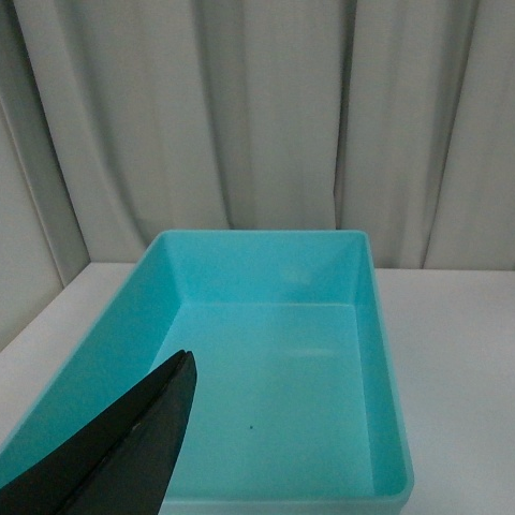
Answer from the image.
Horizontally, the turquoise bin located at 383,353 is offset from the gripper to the right.
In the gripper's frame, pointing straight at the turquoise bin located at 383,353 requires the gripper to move down.
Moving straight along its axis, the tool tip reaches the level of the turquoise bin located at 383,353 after 163 millimeters.
